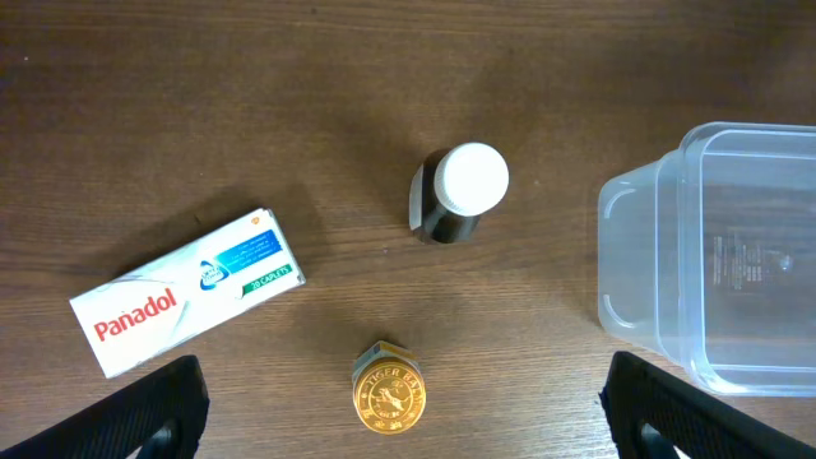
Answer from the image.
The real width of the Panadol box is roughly 5 centimetres.
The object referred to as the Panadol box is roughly 12 centimetres long.
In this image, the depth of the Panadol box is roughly 24 centimetres.
